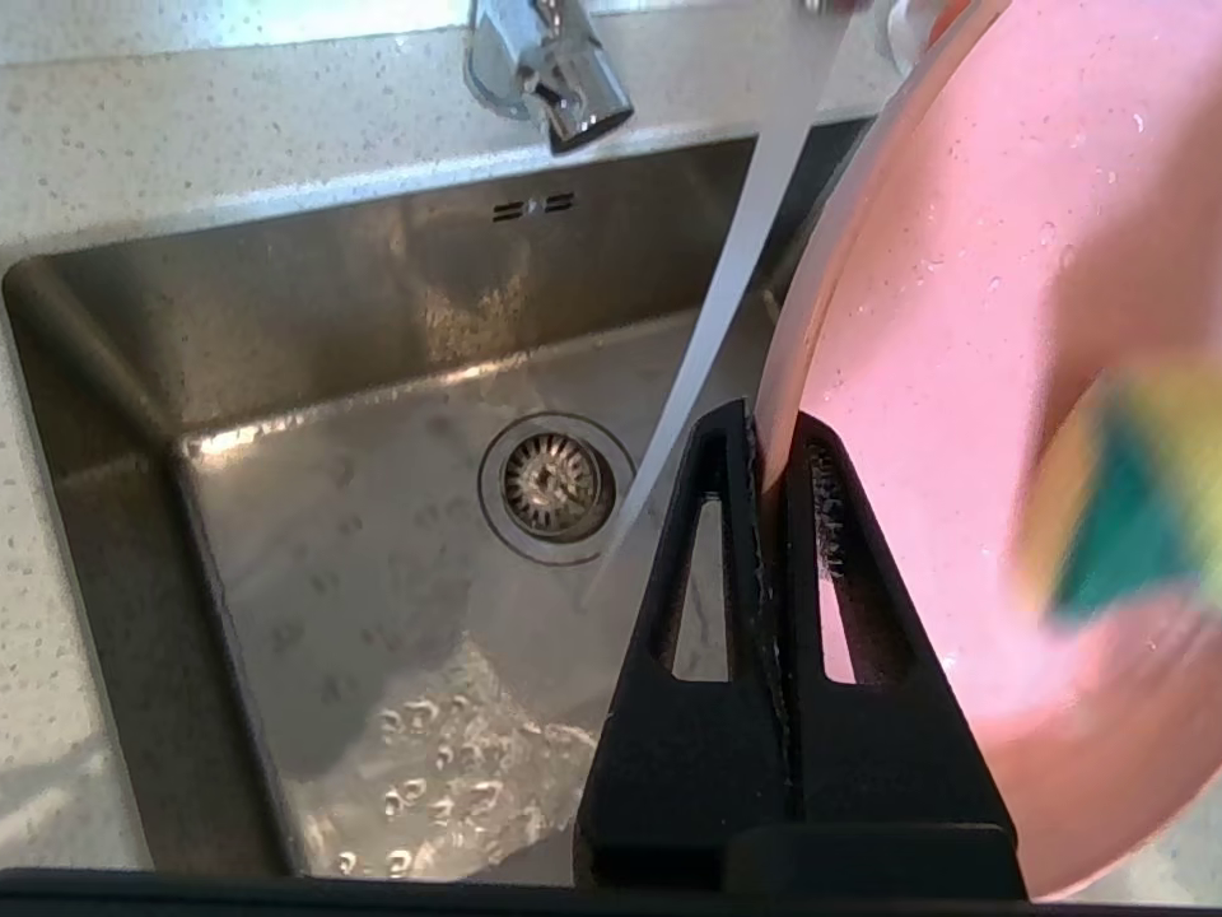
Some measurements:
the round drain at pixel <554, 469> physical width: 4.0 inches
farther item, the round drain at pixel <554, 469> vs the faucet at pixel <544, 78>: the round drain
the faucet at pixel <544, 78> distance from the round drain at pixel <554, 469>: 12.0 inches
